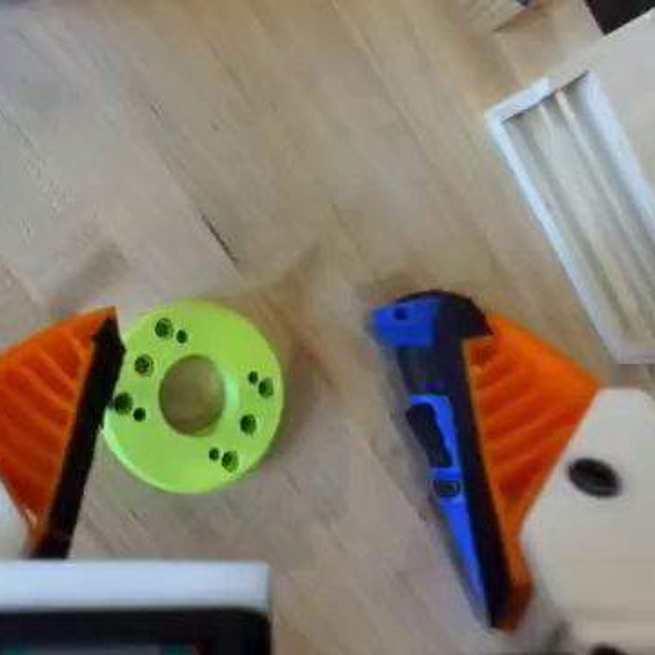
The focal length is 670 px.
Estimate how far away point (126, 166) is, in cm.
32.4
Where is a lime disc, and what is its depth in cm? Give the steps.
Pixel: (191, 395)
Edge pixels: (176, 491), (219, 305)
Apparent size = sqrt((219 - 176)^2 + (491 - 305)^2) = 191 px
Physical size: about 8.6 cm
Depth = focal length * physical size / apparent size = 670 * 8.6 / 191 = 30.2 cm
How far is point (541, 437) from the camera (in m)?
0.131
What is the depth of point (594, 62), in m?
0.383
